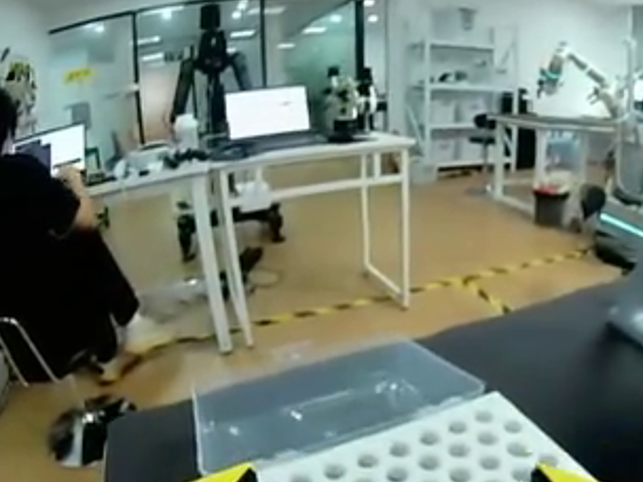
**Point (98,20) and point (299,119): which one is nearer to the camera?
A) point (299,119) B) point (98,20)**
A)

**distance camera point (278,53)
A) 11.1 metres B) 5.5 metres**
B)

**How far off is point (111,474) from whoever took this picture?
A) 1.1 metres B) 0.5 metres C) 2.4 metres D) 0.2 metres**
D)

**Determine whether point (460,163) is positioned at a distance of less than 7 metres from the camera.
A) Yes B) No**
A)

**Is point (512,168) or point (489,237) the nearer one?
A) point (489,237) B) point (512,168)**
A)

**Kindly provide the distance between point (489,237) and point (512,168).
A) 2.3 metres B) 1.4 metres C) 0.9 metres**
A)

